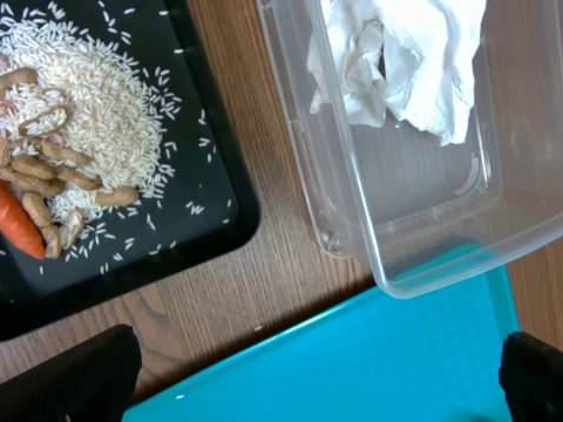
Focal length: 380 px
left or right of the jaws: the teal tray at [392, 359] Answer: Right
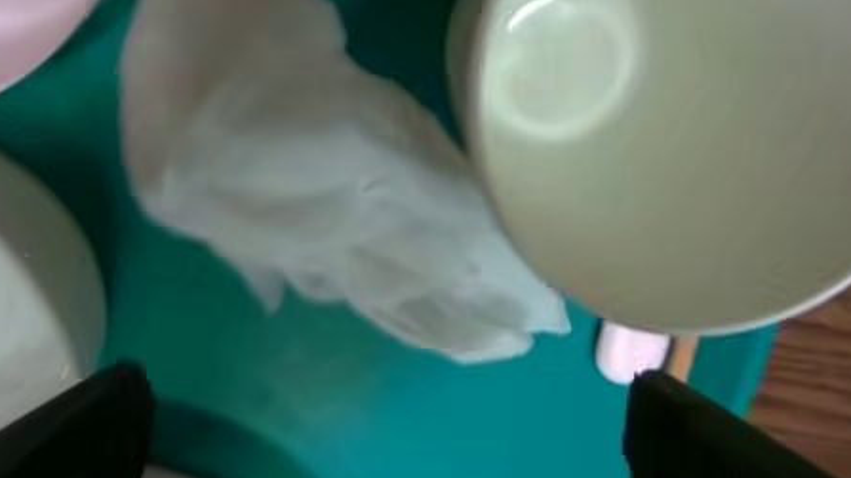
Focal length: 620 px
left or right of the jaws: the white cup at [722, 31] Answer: Right
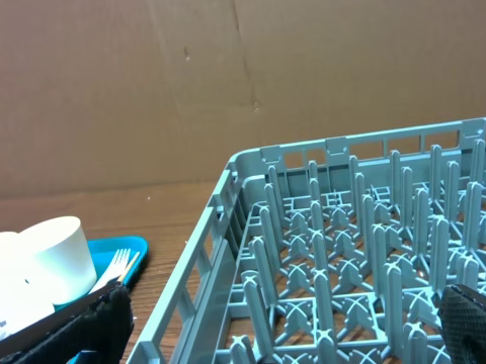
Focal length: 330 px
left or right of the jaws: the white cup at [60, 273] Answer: Left
